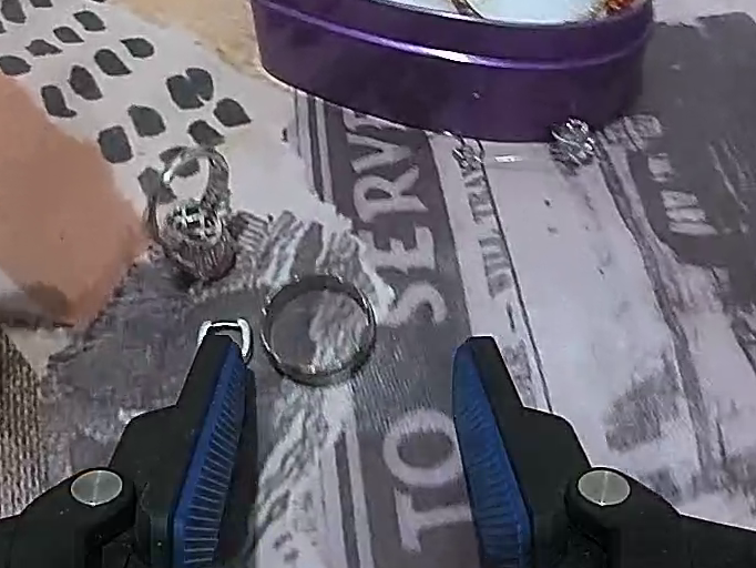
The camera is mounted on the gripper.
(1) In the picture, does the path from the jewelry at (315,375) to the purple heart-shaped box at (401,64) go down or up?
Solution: Up.
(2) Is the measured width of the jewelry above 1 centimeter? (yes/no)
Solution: Yes.
